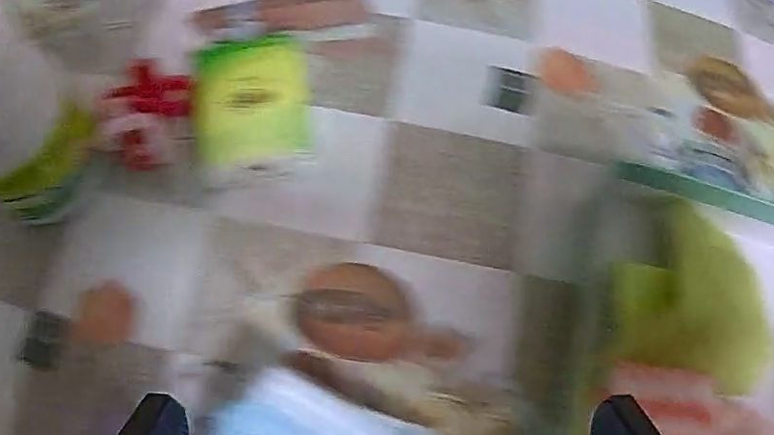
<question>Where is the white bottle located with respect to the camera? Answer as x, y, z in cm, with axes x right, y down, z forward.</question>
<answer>-13.1, -4.8, 16.7</answer>
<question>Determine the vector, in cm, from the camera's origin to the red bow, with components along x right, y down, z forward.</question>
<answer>-10.7, -6.3, 24.3</answer>
